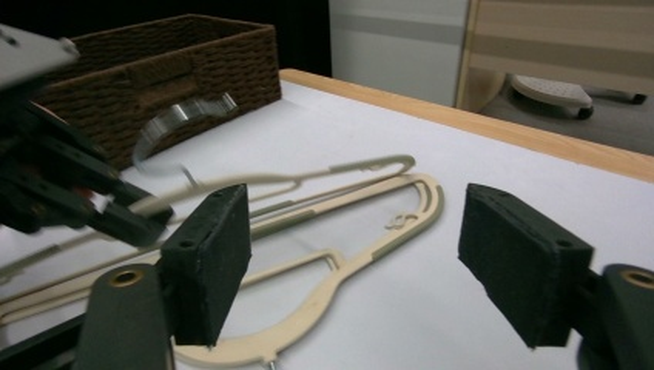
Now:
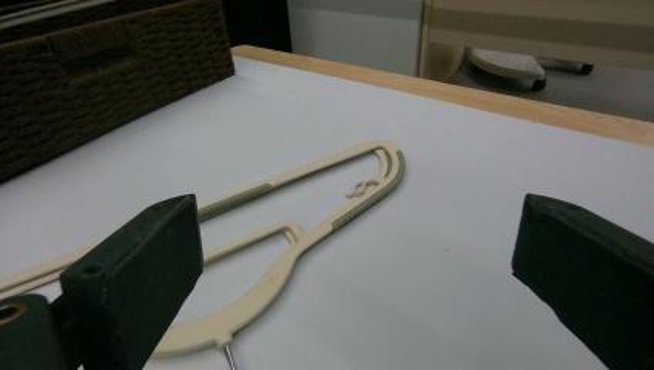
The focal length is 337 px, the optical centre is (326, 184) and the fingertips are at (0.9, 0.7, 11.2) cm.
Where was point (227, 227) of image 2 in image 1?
[272, 249]
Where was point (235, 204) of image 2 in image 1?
[280, 227]
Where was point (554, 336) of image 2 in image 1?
out of view
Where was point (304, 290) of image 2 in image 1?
[344, 317]
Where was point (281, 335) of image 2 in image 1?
[322, 358]
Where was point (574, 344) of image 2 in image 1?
out of view
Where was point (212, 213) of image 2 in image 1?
[258, 235]
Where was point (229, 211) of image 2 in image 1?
[273, 234]
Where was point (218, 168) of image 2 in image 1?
[264, 191]
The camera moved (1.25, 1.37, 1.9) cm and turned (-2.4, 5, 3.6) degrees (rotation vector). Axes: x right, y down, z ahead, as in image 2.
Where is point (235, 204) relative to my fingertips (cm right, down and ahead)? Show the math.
Same point in image 1: (280, 227)
Lens distortion: small, but the parallax is too slight for a reliable depth
Depth by eye ≈ 30.2 cm
Right of the camera = (x - centre x) · depth / focal length = (235 - 326) · 30.2 / 337 = -8.2 cm
Down from the camera = (y - centre y) · depth / focal length = (204 - 184) · 30.2 / 337 = 1.8 cm
From the fingertips = (right, down, depth) - fingertips = (-8.2, 1.8, 30.2) - (0.9, 0.7, 11.2) = (-9.1, 1.1, 19.0) cm
Between the fingers? no
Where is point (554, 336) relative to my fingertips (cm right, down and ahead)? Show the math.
Same point in image 1: out of view, so can't triangulate
Depth by eye ≈ 19.4 cm
Right of the camera ≈ 13.3 cm
Down from the camera ≈ 8.9 cm
From the fingertips = (right, down, depth) - fingertips = (13.3, 8.9, 19.4) - (0.9, 0.7, 11.2) = (12.4, 8.2, 8.2) cm
Between the fingers? no
